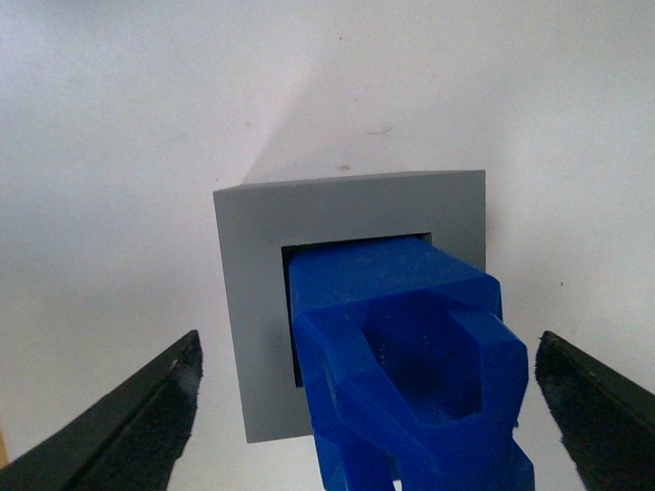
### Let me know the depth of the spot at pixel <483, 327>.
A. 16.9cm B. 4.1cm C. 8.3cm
C

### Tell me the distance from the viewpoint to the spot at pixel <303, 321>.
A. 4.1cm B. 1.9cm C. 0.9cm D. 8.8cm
D

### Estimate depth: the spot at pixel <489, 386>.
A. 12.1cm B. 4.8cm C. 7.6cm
C

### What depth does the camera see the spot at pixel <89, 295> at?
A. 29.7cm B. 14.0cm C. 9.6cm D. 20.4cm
D

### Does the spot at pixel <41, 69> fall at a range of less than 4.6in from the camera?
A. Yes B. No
B

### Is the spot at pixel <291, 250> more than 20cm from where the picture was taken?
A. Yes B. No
B

